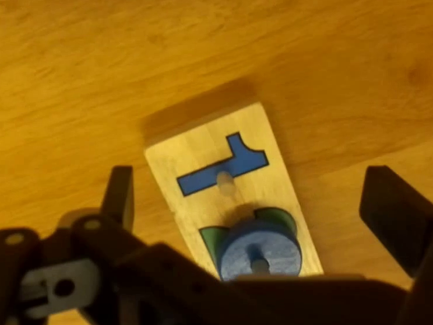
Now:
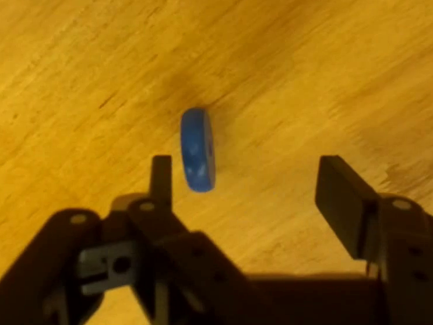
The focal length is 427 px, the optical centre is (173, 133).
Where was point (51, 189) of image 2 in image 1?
out of view
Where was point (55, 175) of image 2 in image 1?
out of view
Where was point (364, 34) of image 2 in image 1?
hidden
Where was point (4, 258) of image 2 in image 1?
out of view
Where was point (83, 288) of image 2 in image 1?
on the gripper
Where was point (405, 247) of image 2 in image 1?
on the gripper
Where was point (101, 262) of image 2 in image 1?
on the gripper
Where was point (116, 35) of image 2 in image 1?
out of view
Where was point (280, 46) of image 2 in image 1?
out of view
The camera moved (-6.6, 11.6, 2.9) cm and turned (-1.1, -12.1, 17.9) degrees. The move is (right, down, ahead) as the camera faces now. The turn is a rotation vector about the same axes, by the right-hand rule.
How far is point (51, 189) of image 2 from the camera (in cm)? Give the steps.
Match in image 1: out of view, so can't triangulate
Depth ≈ 23.2 cm
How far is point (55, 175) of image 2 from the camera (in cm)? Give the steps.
Match in image 1: out of view, so can't triangulate
Depth ≈ 22.9 cm
